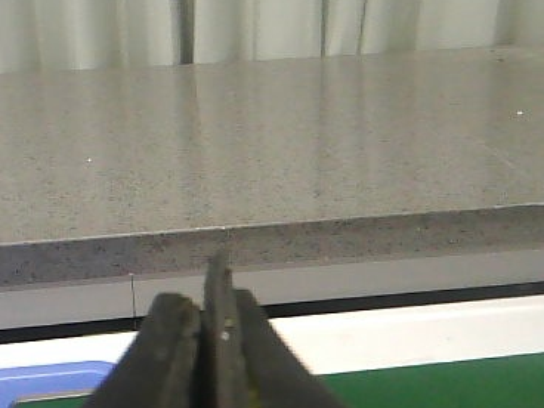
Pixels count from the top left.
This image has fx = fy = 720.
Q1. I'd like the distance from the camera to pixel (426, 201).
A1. Roughly 65.0 cm from the viewpoint.

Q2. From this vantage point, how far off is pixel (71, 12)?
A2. Pixel (71, 12) sits about 104.7 cm away.

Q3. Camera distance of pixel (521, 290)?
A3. That's 69.8 cm.

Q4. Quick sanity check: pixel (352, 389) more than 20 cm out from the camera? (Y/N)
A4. Y

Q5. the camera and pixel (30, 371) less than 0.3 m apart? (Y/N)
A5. N

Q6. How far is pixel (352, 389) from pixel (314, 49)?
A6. About 76.3 cm, straight-line.

